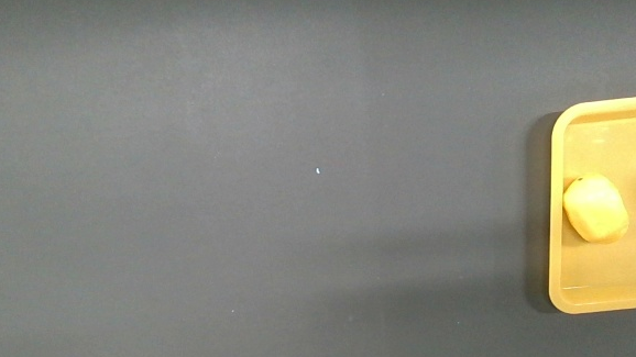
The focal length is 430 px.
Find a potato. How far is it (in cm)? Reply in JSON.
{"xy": [595, 208], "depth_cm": 49.8}
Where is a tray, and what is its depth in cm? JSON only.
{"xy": [562, 210], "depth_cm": 54.2}
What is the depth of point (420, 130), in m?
0.53
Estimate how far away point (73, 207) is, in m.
0.55
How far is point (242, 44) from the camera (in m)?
0.51
